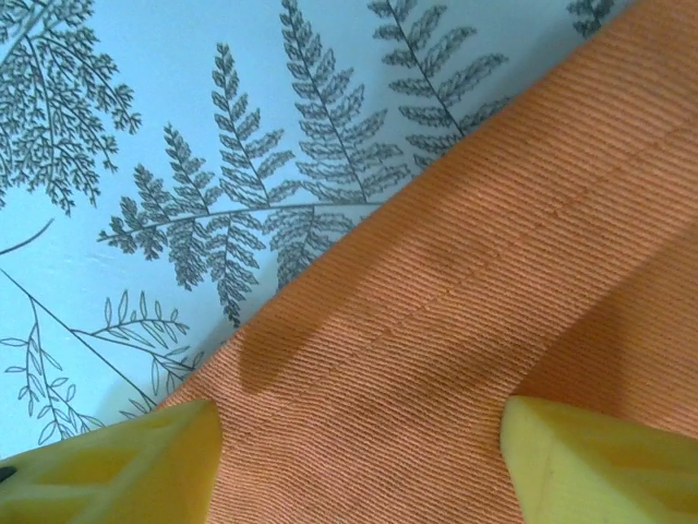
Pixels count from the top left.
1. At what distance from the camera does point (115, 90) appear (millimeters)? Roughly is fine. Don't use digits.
Ninety-four millimetres
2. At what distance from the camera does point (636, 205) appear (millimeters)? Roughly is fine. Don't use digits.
Seventy-seven millimetres
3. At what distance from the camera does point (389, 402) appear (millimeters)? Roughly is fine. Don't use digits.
Ninety-four millimetres
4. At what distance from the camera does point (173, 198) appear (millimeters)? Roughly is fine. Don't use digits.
Ninety-seven millimetres
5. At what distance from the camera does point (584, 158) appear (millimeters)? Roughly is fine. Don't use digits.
Seventy-six millimetres
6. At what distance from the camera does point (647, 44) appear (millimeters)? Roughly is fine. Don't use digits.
Seventy millimetres
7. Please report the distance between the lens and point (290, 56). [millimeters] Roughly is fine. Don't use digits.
Eighty-six millimetres
